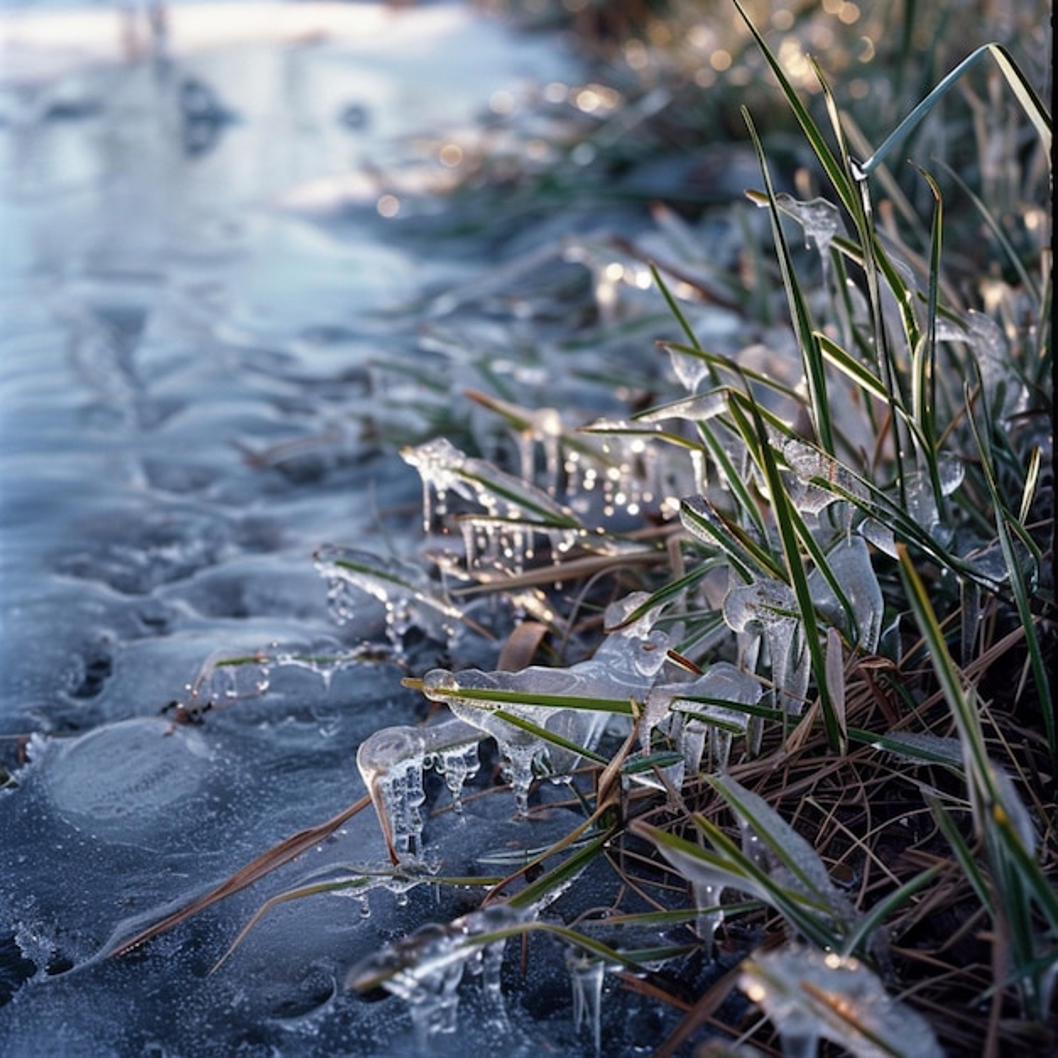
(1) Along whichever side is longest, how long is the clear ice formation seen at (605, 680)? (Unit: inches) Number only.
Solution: 3.4
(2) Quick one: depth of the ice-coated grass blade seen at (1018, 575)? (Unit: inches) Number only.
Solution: 20.2
